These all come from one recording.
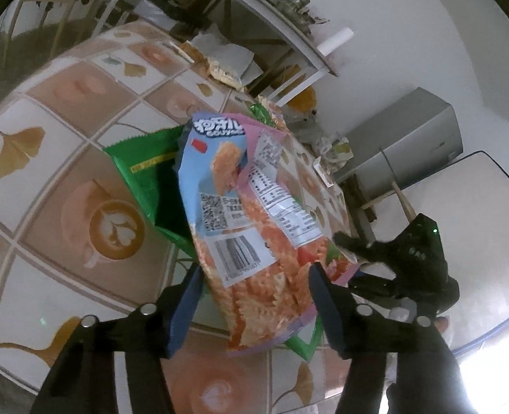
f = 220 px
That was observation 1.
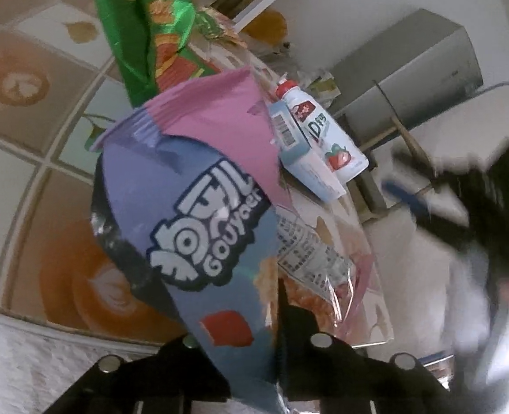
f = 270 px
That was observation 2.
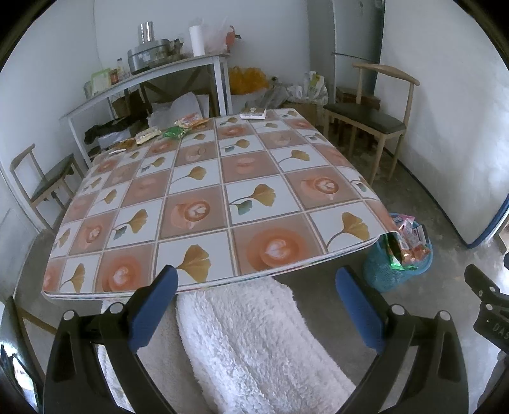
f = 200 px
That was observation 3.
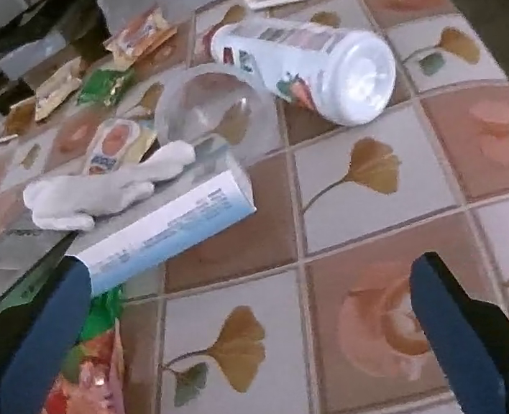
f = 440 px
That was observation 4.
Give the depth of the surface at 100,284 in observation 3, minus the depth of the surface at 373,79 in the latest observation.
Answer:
-0.085 m
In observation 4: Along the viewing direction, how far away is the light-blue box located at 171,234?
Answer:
About 0.256 m
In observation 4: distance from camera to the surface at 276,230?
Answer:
About 0.280 m
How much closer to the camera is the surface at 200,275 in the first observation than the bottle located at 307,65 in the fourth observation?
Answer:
0.165 m
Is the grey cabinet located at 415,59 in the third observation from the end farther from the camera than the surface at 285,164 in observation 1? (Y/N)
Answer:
Y
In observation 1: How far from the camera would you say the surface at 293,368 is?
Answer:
About 0.162 m
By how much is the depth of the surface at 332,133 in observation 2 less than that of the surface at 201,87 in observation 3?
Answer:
1.165 m
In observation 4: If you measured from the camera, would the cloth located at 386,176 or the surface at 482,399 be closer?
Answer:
The surface at 482,399
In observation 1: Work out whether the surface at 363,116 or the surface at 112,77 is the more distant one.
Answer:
The surface at 363,116
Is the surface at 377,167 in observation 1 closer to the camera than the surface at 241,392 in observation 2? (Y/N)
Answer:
N
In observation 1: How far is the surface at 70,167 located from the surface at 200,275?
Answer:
About 0.118 m
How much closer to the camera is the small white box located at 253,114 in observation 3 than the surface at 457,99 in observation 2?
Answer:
1.029 m
